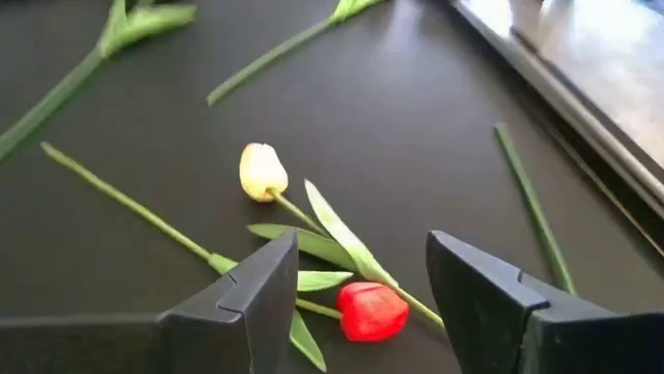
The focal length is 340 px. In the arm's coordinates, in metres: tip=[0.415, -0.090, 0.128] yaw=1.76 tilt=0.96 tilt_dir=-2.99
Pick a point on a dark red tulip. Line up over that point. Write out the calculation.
Dark red tulip: at (371, 306)
Spot straight below the gripper: (345, 327)
Gap right in the picture ≈ 0.015 m
Gap up in the picture ≈ 0.011 m
Picture right, in the arm's axes = (cos(yaw), sin(yaw)) = (cos(1.76), sin(1.76)) = (-0.188, 0.982)
Picture up, in the arm's axes = (-sin(yaw), cos(yaw)) = (-0.982, -0.188)
Move = gap right * picture right + gap up * picture up = 0.015 * (-0.188, 0.982) + 0.011 * (-0.982, -0.188) = (-0.014, 0.013) m
Goal = tip + move = (0.415, -0.090) + (-0.014, 0.013) = (0.401, -0.077) m
Length of the move = sqrt((-0.014)^2 + 0.013^2) = 0.019 m
Lined up before the move (within 0.02 m)? 0.019 < 0.02, so yes
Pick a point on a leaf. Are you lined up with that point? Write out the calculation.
Leaf: at (314, 244)
Spot straight below the gripper: (345, 327)
Gap right in the picture ≈ -0.021 m
Gap up in the picture ≈ 0.059 m
Picture right, in the arm's axes = (cos(yaw), sin(yaw)) = (cos(1.76), sin(1.76)) = (-0.188, 0.982)
Picture up, in the arm's axes = (-sin(yaw), cos(yaw)) = (-0.982, -0.188)
Move = gap right * picture right + gap up * picture up = -0.021 * (-0.188, 0.982) + 0.059 * (-0.982, -0.188) = (-0.054, -0.032) m
Goal = tip + move = (0.415, -0.090) + (-0.054, -0.032) = (0.361, -0.122) m
Length of the move = sqrt((-0.054)^2 + (-0.032)^2) = 0.063 m
Lined up (within 0.02 m)? 0.063 >= 0.02, so no
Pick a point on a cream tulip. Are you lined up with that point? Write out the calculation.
Cream tulip: at (264, 176)
Spot straight below the gripper: (345, 327)
Gap right in the picture ≈ -0.062 m
Gap up in the picture ≈ 0.108 m
Picture right, in the arm's axes = (cos(yaw), sin(yaw)) = (cos(1.76), sin(1.76)) = (-0.188, 0.982)
Picture up, in the arm's axes = (-sin(yaw), cos(yaw)) = (-0.982, -0.188)
Move = gap right * picture right + gap up * picture up = -0.062 * (-0.188, 0.982) + 0.108 * (-0.982, -0.188) = (-0.094, -0.081) m
Goal = tip + move = (0.415, -0.090) + (-0.094, -0.081) = (0.321, -0.171) m
Length of the move = sqrt((-0.094)^2 + (-0.081)^2) = 0.124 m
Lined up (within 0.02 m)? 0.124 >= 0.02, so no
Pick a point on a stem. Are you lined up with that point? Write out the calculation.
Stem: at (319, 27)
Spot straight below the gripper: (345, 327)
Gap right in the picture ≈ -0.028 m
Gap up in the picture ≈ 0.343 m
Picture right, in the arm's axes = (cos(yaw), sin(yaw)) = (cos(1.76), sin(1.76)) = (-0.188, 0.982)
Picture up, in the arm's axes = (-sin(yaw), cos(yaw)) = (-0.982, -0.188)
Move = gap right * picture right + gap up * picture up = -0.028 * (-0.188, 0.982) + 0.343 * (-0.982, -0.188) = (-0.332, -0.092) m
Goal = tip + move = (0.415, -0.090) + (-0.332, -0.092) = (0.083, -0.182) m
Length of the move = sqrt((-0.332)^2 + (-0.092)^2) = 0.345 m
Lined up (within 0.02 m)? 0.345 >= 0.02, so no
